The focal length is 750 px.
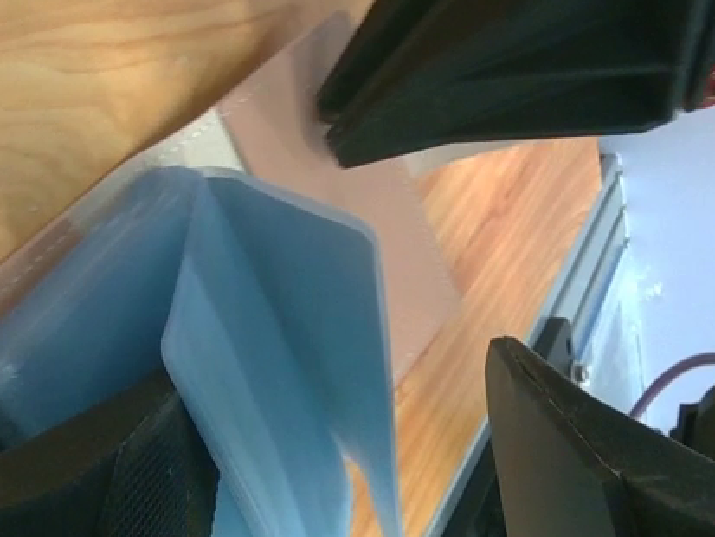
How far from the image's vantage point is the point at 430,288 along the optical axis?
25.7cm

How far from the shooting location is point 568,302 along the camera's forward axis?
0.448 metres

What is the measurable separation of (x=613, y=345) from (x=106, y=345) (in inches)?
18.46

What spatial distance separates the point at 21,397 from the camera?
0.118m

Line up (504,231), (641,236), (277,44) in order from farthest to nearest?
(641,236) → (504,231) → (277,44)

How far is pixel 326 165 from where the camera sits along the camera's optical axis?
201mm

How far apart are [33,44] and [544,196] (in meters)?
0.312

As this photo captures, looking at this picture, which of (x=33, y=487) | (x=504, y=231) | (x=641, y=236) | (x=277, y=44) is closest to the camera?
(x=33, y=487)

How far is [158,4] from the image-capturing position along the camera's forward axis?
0.162m

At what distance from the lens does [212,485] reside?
0.127 m

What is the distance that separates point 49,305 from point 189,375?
0.029m

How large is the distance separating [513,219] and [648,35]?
0.213m

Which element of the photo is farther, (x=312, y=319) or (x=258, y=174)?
(x=258, y=174)

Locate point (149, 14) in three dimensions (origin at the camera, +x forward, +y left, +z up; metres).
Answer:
(0.160, 0.045, 0.055)

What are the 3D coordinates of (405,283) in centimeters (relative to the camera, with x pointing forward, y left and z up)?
(24.1, -1.6, -0.5)

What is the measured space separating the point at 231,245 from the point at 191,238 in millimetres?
11

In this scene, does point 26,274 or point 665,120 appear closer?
point 26,274

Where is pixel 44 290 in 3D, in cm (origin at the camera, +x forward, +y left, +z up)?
(13.1, 5.5, -0.4)

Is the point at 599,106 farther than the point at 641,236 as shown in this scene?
No

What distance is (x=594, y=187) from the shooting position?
50.3cm

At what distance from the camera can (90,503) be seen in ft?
0.241

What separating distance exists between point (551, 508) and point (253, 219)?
0.259 ft

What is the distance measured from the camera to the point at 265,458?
0.142 meters
